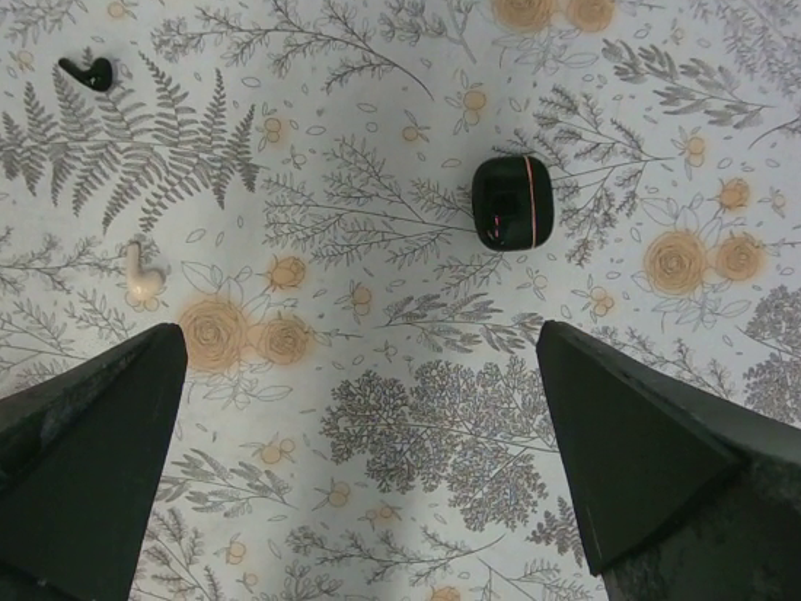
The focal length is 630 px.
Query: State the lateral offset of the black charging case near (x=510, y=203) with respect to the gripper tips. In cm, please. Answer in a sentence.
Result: Laterally, the black charging case lies away from the gripper tips by 8.1 centimeters to the right.
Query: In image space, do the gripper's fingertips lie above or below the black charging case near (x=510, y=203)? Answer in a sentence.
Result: The gripper's fingertips appear below the black charging case near (x=510, y=203) in the frame.
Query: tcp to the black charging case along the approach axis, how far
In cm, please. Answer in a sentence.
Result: The forward offset of the black charging case from the gripper's fingertips along the gripper's pointing direction is 16.4 centimeters.
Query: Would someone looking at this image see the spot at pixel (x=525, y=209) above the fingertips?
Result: Yes.
